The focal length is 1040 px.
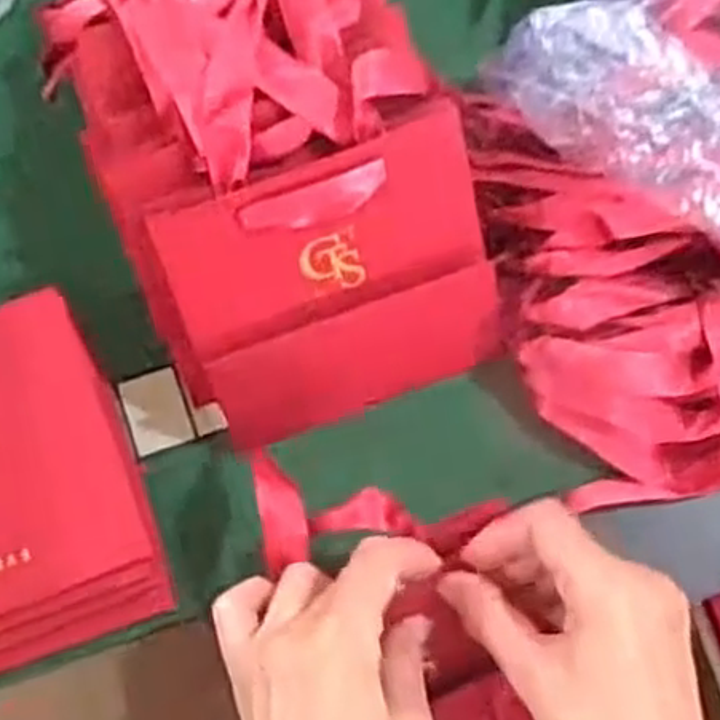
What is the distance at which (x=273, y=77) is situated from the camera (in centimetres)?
43.0

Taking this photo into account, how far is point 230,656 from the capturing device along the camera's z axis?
0.410 metres

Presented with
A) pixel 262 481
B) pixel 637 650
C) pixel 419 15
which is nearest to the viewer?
pixel 637 650

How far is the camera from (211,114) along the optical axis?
0.416 metres

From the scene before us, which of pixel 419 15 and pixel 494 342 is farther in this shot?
pixel 419 15

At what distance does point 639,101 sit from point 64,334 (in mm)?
279

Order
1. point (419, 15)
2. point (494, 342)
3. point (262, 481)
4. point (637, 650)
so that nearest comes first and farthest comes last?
point (637, 650)
point (262, 481)
point (494, 342)
point (419, 15)

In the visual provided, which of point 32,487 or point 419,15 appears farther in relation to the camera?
point 419,15

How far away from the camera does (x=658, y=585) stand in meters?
0.396

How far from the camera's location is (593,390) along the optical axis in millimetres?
494

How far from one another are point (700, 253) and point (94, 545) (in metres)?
0.314

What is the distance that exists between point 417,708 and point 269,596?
0.250ft

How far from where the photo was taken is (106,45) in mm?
454

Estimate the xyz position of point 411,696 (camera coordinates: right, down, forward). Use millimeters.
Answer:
(20, 132, 401)

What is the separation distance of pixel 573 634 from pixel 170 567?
0.203m

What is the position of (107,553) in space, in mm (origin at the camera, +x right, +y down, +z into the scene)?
(-116, 89, 473)

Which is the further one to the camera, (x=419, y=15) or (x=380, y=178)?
(x=419, y=15)

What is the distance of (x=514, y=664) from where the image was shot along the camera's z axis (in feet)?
1.310

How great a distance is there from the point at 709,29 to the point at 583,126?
0.226 ft

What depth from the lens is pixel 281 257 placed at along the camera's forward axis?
1.503 feet

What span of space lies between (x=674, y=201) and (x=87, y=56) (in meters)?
0.265

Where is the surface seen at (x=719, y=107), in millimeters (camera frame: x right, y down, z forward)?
(155, -108, 458)

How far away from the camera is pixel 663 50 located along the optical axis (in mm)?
457
